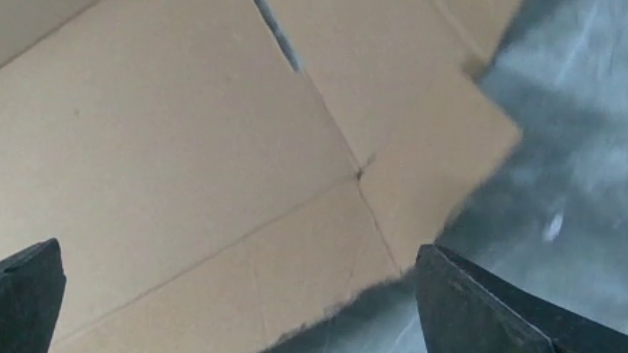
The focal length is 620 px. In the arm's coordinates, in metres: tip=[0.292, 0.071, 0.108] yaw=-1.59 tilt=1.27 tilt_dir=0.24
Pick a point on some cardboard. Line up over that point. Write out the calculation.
Cardboard: pixel (144, 43)
Where the gripper would land: (420, 294)
Error right in the picture ~ -0.146 m
Error up in the picture ~ 0.149 m
Picture right, in the arm's axes = (cos(yaw), sin(yaw)) = (cos(-1.59), sin(-1.59)) = (-0.019, -1.000)
Picture up, in the arm's axes = (-sin(yaw), cos(yaw)) = (1.000, -0.019)
Move = error right * picture right + error up * picture up = -0.146 * (-0.019, -1.000) + 0.149 * (1.000, -0.019) = (0.152, 0.143) m
Goal = tip + move = (0.292, 0.071) + (0.152, 0.143) = (0.444, 0.214) m
Distance to move = sqrt(0.152**2 + 0.143**2) = 0.209 m
Lined up already (within 0.02 m)? 0.209 >= 0.02, so no
